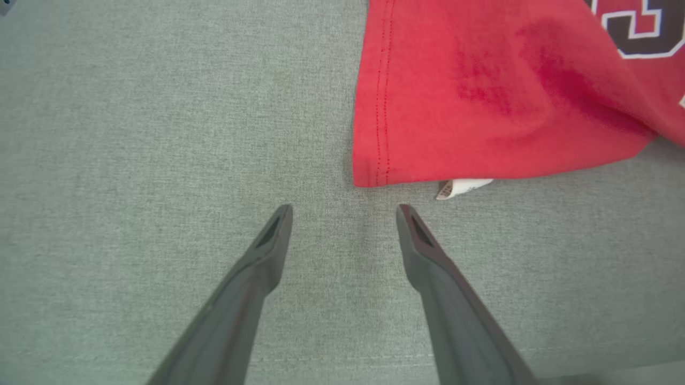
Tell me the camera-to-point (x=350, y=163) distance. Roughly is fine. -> approx. 0.14 m
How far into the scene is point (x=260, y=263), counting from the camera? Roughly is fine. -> approx. 0.08 m
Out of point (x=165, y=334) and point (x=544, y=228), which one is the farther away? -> point (x=544, y=228)
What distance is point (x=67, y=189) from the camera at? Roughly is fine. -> approx. 0.13 m
